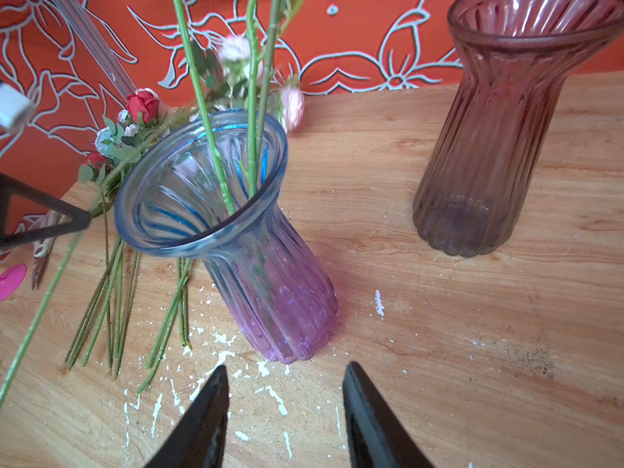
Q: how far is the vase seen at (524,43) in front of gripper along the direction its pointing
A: approximately 11.1 cm
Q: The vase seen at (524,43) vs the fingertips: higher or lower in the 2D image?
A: higher
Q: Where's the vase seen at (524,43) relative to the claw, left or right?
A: right
